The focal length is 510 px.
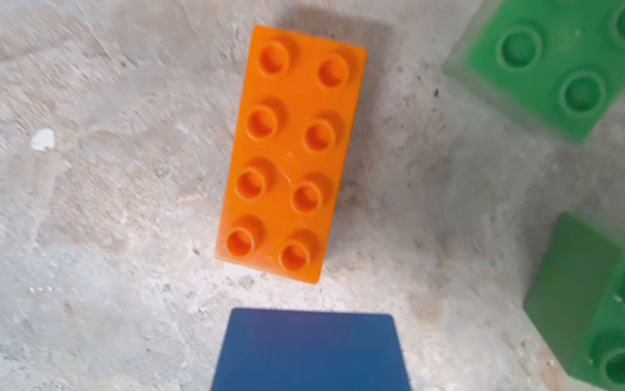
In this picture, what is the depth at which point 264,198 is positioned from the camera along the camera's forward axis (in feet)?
0.471

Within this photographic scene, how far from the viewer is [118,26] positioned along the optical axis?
16.0 cm

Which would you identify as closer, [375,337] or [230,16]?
[375,337]

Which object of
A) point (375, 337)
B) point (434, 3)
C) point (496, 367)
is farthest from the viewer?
point (496, 367)

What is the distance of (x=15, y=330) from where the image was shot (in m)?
0.187

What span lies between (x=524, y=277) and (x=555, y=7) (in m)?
0.081

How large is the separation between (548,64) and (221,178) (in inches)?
3.95

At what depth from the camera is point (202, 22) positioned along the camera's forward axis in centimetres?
15.6

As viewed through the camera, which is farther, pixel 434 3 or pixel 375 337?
pixel 434 3

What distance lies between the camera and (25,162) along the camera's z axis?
17.3 centimetres

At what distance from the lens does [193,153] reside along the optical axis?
165 mm

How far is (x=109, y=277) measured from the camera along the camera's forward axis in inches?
7.00

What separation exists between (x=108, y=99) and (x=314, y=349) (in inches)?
4.49

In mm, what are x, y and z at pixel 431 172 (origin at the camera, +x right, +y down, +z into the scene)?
(36, -7, 157)

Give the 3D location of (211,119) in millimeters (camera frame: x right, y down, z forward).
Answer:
(-32, -23, 162)

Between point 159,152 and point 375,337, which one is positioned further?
point 159,152

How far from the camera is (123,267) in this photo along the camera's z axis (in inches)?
6.94

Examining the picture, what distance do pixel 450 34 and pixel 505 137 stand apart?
0.033 m

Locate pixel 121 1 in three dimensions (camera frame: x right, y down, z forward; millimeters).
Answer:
(-61, -58, 158)

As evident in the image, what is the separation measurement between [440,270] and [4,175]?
0.494 feet

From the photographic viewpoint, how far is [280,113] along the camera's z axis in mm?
137

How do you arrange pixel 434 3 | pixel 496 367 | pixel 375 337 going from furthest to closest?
pixel 496 367 > pixel 434 3 > pixel 375 337

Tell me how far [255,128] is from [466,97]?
6.3cm
